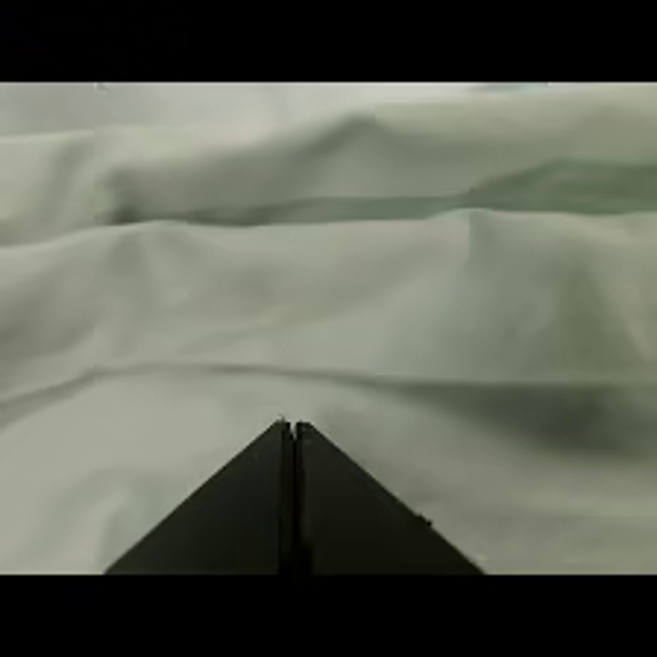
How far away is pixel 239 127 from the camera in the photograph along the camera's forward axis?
0.241 meters

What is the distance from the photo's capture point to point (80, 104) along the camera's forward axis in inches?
8.40

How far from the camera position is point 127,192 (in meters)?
0.227

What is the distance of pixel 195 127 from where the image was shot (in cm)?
23.3

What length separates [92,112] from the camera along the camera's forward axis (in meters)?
0.216

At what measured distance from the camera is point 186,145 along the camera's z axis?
232mm

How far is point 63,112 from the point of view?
211mm

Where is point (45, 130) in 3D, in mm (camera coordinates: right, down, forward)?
(-78, -63, 211)

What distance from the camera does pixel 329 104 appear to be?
255 mm

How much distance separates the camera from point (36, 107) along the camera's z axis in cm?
20.7
